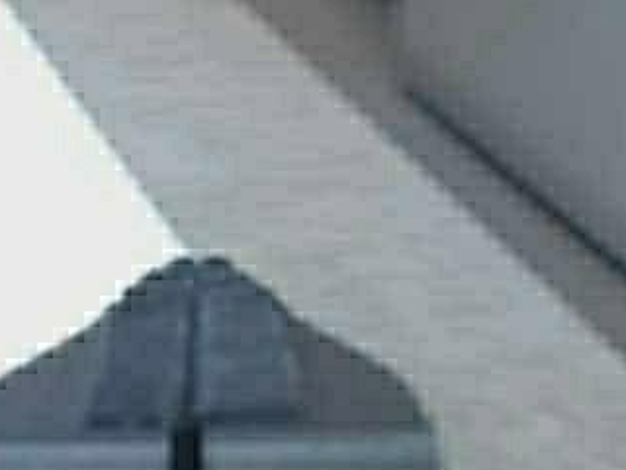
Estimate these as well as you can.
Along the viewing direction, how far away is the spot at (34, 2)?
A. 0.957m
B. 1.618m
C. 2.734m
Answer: C. 2.734m
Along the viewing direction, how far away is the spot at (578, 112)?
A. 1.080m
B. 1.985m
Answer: B. 1.985m
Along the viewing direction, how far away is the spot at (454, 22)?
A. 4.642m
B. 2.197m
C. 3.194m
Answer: B. 2.197m
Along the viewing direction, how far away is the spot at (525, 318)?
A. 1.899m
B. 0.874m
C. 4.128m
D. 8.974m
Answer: A. 1.899m
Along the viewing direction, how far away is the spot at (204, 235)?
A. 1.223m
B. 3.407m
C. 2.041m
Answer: C. 2.041m
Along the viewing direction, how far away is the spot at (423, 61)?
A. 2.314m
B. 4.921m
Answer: A. 2.314m
